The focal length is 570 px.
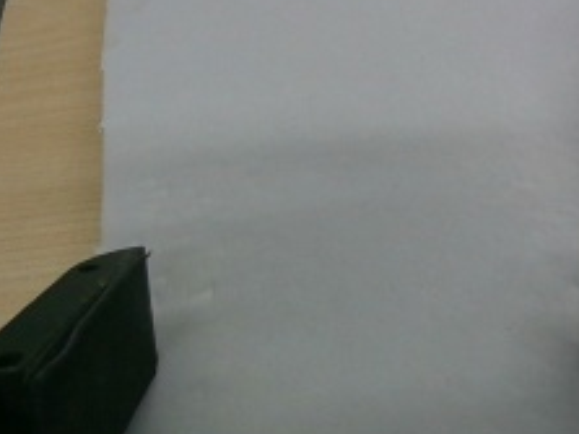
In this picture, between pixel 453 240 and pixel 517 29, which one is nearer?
pixel 453 240

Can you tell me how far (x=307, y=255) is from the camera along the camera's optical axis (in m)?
0.118

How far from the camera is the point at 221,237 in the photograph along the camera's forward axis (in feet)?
0.401

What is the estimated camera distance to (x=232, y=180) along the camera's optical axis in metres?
0.130

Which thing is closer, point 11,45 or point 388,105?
point 388,105

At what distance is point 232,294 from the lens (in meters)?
0.115

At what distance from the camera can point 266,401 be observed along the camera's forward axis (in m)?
0.103

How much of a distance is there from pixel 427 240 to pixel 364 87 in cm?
4.6

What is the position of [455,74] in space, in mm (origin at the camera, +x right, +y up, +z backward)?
(42, 36, -142)

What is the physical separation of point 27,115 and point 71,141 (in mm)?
19

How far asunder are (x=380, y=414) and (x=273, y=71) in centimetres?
8.9

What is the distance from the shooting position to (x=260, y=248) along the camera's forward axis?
0.120 meters

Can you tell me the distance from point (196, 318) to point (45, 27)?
0.124 m

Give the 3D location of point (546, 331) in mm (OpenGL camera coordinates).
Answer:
(50, -22, -105)

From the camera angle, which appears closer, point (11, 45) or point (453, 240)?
point (453, 240)

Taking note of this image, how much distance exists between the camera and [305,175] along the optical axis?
12.9 cm

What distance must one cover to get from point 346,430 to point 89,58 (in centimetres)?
13.6

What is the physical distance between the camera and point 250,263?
0.388 ft

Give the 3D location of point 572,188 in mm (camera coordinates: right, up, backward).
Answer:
(63, 6, -121)

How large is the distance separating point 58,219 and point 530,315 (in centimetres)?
11.5

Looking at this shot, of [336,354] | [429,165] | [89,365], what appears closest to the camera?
[89,365]

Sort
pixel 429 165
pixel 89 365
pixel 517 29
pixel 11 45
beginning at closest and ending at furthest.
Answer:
pixel 89 365 < pixel 429 165 < pixel 517 29 < pixel 11 45

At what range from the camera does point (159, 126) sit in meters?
0.140
